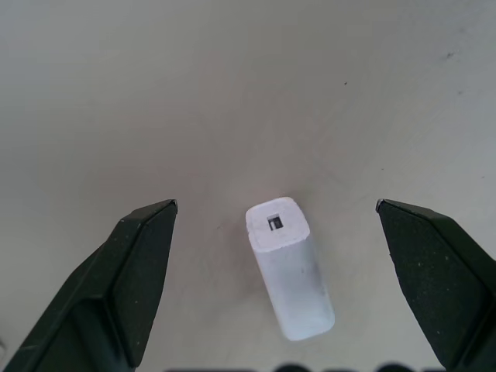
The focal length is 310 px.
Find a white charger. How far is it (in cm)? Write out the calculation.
Pixel: (277, 229)
Edge pixels: (268, 201), (313, 335)
Size in the image = √((313 - 268)² + (335 - 201)²) = 141 px
Physical size ≈ 6.0 cm
Depth = focal length · physical size / size in the image = 310 · 6.0 / 141 = 13.2 cm
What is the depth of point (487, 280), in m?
0.060
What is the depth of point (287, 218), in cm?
12.3
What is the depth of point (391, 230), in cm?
9.5
